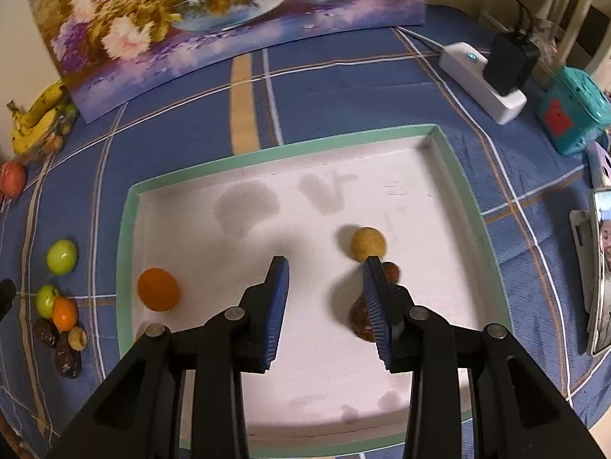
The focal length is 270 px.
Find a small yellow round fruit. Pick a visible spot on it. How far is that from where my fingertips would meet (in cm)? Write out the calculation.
Where the fingertips would meet: at (325, 268), depth ~ 12.9 cm
Small yellow round fruit: at (367, 241), depth ~ 17.6 cm
Forward = object depth - fingertip depth = 17.6 - 12.9 = 4.7 cm
Right of the fingertips ~ 2.8 cm
Down from the fingertips ~ -0.6 cm
Straight-line distance = sqrt(forward**2 + right**2 + down**2) = sqrt(4.7**2 + 2.8**2 + (-0.6)**2) = 5.5 cm
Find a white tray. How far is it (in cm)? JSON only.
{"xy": [212, 223], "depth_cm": 21.3}
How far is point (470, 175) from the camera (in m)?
0.216
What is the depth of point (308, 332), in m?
0.171
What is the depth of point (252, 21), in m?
0.290
